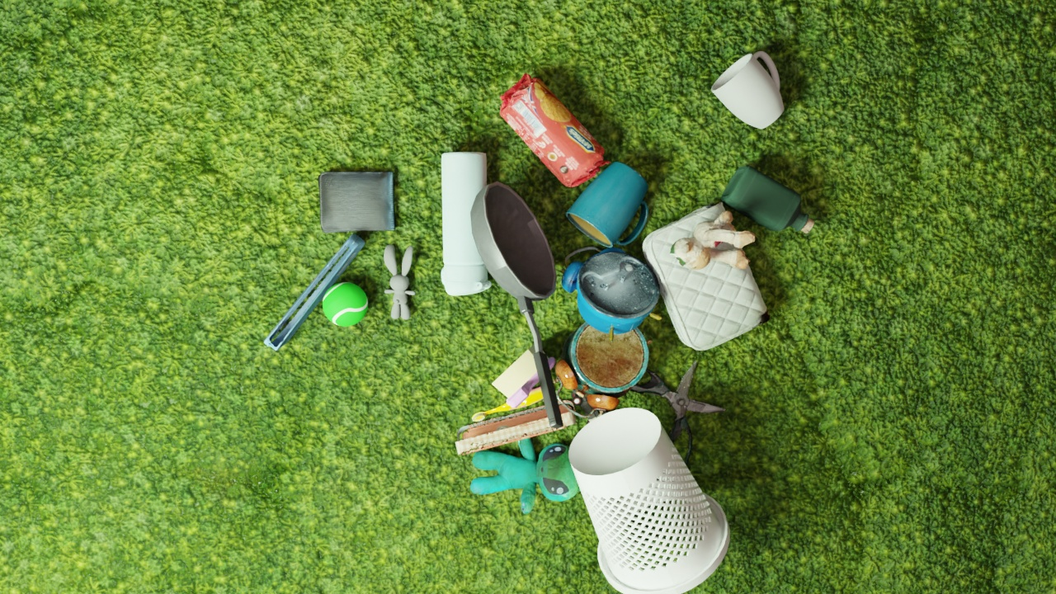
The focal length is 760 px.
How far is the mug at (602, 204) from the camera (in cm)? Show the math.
Endpoints: (641, 175), (590, 238)
Real span ≈ 11.7 cm
Span in the image = √((641 − 590)² + (238 − 175)²) = 81 px
Depth = focal length × real span ÷ span in the image = 760 × 11.7 ÷ 81 = 109.8 cm
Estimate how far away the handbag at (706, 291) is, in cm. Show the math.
Endpoints: (679, 218), (730, 340)
Real span ≈ 19.3 cm
Span in the image = √((730 − 679)² + (340 − 218)²) = 132 px
Depth = focal length × real span ÷ span in the image = 760 × 19.3 ÷ 132 = 111.1 cm
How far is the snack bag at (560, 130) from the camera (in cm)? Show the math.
Endpoints: (511, 86), (594, 176)
Real span ≈ 17.5 cm
Span in the image = √((594 − 511)² + (176 − 86)²) = 122 px
Depth = focal length × real span ÷ span in the image = 760 × 17.5 ÷ 122 = 109.0 cm
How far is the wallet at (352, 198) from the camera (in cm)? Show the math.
Endpoints: (320, 201), (394, 201)
Real span ≈ 10.9 cm
Span in the image = 394 − 320 = 74 px
Depth = focal length × real span ÷ span in the image = 760 × 10.9 ÷ 74 = 111.9 cm
